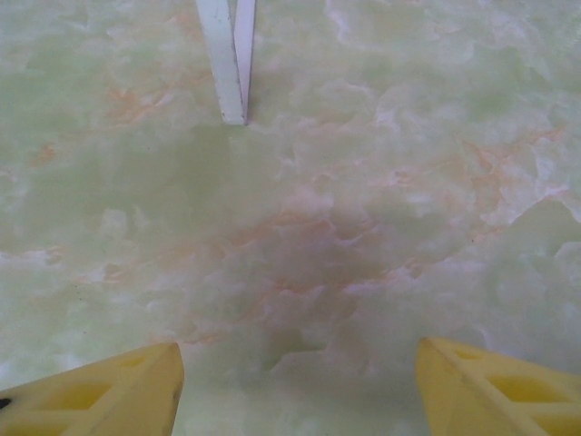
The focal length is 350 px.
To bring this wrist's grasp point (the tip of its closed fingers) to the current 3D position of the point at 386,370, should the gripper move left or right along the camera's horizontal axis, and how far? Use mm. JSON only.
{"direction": "right", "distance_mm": 40}

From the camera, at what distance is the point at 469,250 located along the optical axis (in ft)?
0.592

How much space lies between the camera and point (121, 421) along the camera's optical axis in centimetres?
6.4

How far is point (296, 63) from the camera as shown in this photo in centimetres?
21.7

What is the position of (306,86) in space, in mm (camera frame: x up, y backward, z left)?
(79, -211, -8)

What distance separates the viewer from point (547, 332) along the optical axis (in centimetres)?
16.8

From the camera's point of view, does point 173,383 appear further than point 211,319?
No

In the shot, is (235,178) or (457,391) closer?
(457,391)

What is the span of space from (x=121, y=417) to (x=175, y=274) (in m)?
0.108

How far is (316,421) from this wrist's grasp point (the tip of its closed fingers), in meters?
0.076

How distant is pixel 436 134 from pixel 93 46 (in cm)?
21.2

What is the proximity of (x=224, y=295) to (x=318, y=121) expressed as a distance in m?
0.109

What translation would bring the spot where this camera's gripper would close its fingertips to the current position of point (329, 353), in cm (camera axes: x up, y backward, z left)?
(-2.5, -6.7, -1.5)

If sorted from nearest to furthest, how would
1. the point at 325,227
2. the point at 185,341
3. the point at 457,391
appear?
the point at 457,391 < the point at 185,341 < the point at 325,227

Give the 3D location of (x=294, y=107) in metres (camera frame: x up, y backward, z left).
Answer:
(0.064, -0.205, -0.001)

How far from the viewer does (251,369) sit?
156mm

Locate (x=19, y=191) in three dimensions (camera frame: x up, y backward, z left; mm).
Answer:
(14, -179, 140)

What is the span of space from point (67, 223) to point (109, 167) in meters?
0.035

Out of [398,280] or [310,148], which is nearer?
[398,280]

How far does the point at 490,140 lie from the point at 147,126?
19.7 centimetres

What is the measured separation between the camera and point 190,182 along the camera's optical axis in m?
0.186

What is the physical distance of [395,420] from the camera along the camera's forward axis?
15.2cm

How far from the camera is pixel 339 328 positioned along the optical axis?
0.164 m

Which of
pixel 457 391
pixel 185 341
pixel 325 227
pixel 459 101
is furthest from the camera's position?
pixel 459 101

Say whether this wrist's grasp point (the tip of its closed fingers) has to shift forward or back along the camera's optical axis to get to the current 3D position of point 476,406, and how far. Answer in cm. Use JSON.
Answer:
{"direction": "back", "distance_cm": 2.8}

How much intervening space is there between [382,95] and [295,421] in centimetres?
18.0

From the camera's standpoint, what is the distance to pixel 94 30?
0.714 ft
